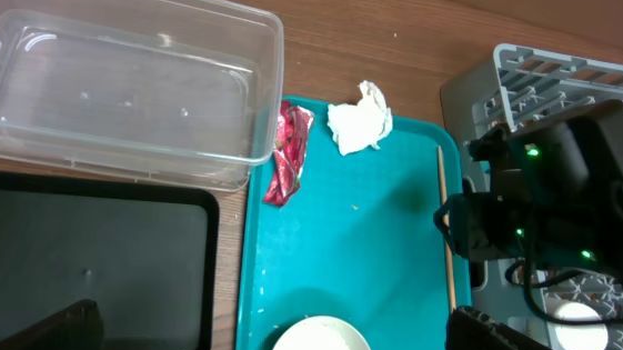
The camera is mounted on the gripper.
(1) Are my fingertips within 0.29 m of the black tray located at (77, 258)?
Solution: No
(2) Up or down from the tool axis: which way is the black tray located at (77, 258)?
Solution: Down
